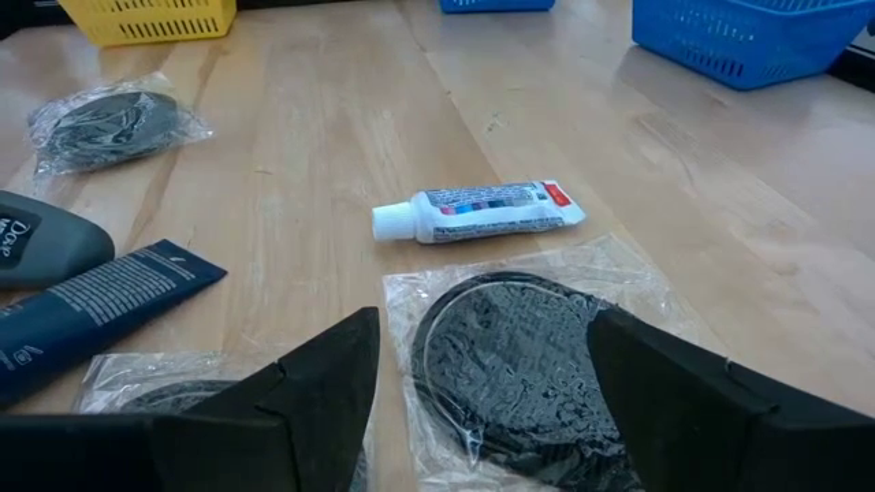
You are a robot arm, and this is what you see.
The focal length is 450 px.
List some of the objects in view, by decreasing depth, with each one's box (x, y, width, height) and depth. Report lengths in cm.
blue plastic basket: [633, 0, 242, 90], 31.6 cm
black disc in plastic: [42, 92, 137, 79], 28.3 cm
white toothpaste tube: [372, 180, 213, 63], 20.4 cm
black disc in plastic: [412, 272, 228, 220], 16.0 cm
dark blue tube: [0, 241, 227, 168], 15.5 cm
black disc in plastic: [120, 380, 248, 112], 15.4 cm

